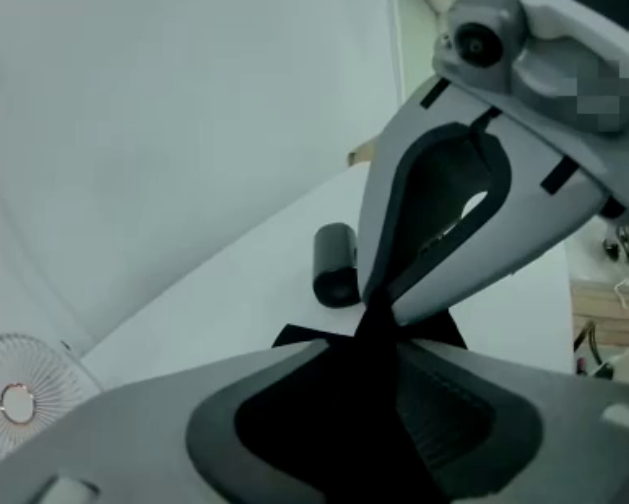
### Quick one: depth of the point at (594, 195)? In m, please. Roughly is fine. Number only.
0.06

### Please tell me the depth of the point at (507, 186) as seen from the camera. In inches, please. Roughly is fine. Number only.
3

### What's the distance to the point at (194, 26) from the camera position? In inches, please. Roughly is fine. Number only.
16

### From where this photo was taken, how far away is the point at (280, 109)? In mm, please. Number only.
682

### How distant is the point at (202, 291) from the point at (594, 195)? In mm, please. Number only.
496

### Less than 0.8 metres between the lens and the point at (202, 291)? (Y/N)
Y

